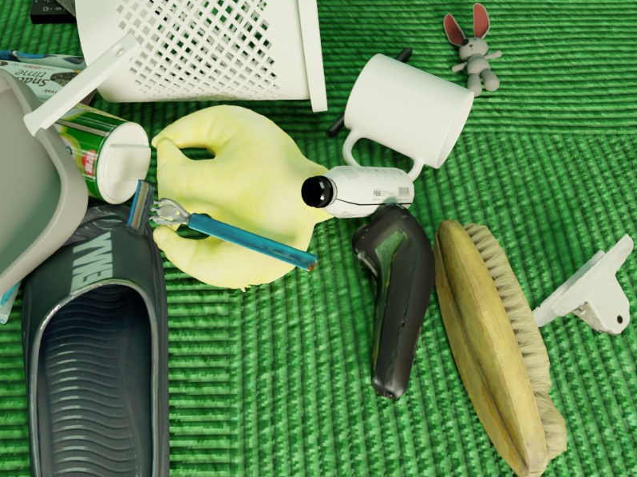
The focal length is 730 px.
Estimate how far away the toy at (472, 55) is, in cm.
73.9
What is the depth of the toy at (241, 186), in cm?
59.9
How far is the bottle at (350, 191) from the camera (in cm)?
58.3
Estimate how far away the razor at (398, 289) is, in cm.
55.4
